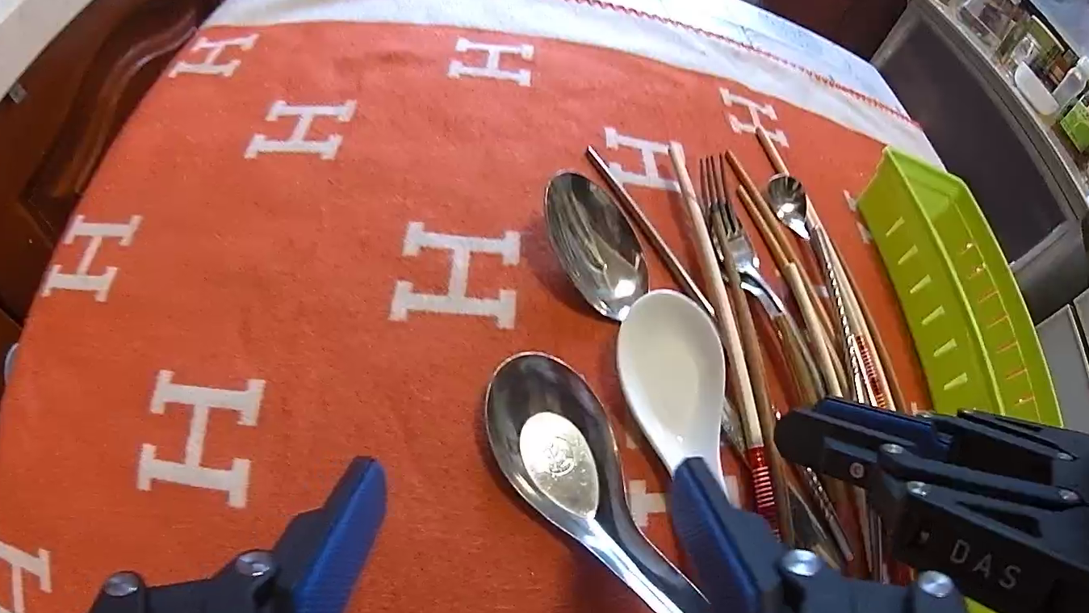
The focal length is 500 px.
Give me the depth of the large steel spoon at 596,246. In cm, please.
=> That's 18.8 cm.
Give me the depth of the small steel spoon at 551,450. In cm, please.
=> That's 16.0 cm.
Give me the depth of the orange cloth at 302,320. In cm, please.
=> That's 16.8 cm.
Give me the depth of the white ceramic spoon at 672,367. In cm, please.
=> That's 17.6 cm.
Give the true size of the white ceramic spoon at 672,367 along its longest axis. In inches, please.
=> around 2.6 in
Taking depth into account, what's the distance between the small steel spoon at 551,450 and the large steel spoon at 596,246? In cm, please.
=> The distance is about 7.9 cm.
